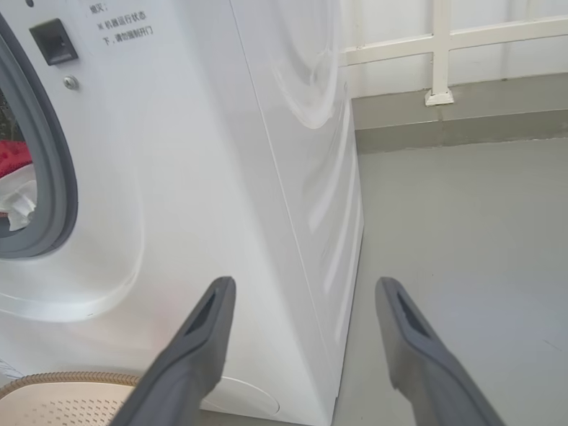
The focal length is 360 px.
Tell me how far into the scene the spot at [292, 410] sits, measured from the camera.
37.7 centimeters
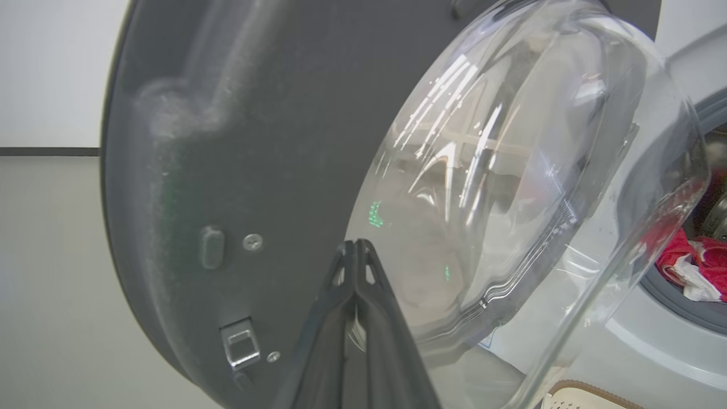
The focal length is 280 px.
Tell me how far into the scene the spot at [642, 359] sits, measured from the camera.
37.5 centimeters
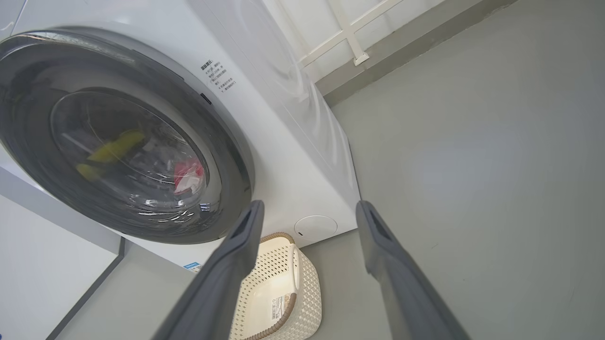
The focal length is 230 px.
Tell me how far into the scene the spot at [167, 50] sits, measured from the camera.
31.1 centimeters
